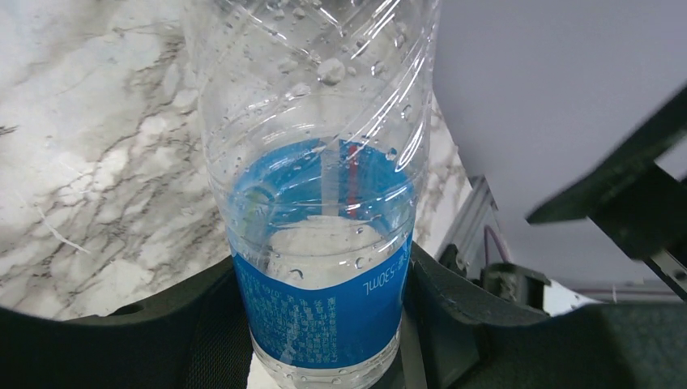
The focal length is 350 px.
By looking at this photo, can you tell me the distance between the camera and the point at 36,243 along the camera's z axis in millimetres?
215

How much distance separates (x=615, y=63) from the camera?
0.52 meters

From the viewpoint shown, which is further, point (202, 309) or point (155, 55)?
point (155, 55)

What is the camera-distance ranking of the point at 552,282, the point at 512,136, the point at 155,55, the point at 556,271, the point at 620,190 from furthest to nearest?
the point at 556,271 → the point at 512,136 → the point at 552,282 → the point at 155,55 → the point at 620,190

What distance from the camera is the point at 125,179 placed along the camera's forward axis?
0.26m

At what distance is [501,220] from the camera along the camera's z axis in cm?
77.3

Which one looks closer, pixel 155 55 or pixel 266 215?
pixel 266 215

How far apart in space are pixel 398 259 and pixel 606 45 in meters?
0.61

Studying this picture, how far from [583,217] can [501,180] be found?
520 mm

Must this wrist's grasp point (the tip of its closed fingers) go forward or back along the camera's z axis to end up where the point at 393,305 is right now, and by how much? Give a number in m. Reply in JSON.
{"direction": "back", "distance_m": 0.050}

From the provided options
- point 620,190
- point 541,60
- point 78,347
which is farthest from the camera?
point 541,60

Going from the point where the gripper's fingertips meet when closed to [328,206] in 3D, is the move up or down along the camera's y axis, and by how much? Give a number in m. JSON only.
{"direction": "up", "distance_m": 0.017}

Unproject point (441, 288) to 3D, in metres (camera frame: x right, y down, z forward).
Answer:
(0.024, 0.022, 0.088)

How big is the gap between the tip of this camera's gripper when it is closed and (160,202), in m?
0.18

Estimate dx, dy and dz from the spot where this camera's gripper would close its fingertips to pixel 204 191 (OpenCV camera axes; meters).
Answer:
(-0.114, -0.025, 0.149)

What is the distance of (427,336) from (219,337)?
5.3cm

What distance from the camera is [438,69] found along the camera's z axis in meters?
0.66

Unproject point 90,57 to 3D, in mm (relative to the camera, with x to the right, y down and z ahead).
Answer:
(-184, -101, 250)

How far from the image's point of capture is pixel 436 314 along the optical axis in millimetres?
80

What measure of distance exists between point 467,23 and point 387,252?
0.62 m

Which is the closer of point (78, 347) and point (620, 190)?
point (78, 347)

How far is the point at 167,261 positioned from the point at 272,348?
0.683 feet

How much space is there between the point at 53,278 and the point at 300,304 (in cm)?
22.0

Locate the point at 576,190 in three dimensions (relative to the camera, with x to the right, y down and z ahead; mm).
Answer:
(129, -5, 196)

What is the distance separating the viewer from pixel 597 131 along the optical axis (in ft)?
1.91

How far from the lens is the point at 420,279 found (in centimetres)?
9.7

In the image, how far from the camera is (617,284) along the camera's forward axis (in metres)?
0.69
